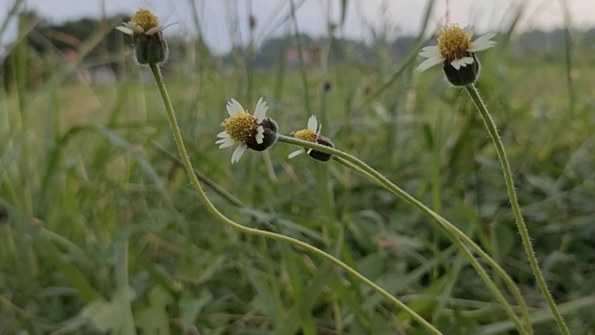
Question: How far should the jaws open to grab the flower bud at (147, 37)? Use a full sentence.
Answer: In reality, the flower bud at (147, 37) is 1.1 centimeters wide.

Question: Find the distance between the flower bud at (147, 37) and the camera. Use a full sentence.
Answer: The camera sees the flower bud at (147, 37) at a depth of 12.9 centimeters.

